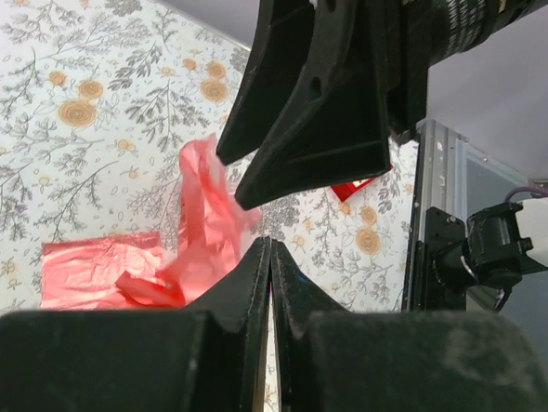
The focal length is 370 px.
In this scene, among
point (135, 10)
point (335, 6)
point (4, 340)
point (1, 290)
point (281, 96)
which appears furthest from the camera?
point (135, 10)

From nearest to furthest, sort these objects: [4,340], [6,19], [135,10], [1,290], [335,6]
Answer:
[4,340] → [335,6] → [1,290] → [6,19] → [135,10]

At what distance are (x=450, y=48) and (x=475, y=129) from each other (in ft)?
1.928

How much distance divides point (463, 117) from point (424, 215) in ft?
0.722

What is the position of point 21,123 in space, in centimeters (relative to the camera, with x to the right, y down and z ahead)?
(-28.1, -9.2, 40.1)

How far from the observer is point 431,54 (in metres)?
0.155

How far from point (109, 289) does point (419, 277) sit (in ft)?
1.284

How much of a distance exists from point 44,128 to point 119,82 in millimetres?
113

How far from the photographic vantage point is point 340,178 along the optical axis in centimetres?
18.9

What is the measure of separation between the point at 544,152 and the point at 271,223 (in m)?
0.553

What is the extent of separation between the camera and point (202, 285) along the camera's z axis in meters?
0.351

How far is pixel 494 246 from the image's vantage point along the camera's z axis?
16.24 inches

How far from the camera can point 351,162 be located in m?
0.183

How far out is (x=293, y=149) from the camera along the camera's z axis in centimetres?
17.0

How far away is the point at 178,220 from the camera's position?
0.418 metres

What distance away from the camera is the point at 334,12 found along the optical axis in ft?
0.390

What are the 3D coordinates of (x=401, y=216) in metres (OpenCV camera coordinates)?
(0.192, 0.015, 0.547)

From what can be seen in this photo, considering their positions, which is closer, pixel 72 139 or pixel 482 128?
pixel 72 139

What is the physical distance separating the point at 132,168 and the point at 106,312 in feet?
1.385

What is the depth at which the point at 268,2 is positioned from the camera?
170 millimetres

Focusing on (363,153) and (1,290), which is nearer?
(363,153)

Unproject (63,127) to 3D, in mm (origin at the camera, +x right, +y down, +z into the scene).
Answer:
(-243, -90, 416)

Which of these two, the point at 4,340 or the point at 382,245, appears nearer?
the point at 4,340
